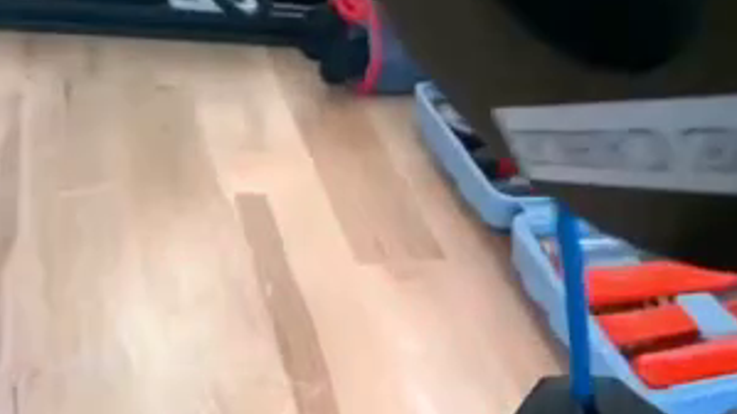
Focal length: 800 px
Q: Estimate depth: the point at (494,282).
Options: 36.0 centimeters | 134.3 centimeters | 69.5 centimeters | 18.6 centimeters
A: 36.0 centimeters
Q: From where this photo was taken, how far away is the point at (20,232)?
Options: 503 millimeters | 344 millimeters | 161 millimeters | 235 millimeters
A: 344 millimeters
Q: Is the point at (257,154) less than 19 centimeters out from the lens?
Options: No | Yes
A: No
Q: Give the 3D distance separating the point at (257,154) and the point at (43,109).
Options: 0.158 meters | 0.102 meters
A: 0.102 meters
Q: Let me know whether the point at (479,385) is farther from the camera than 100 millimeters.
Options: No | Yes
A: Yes
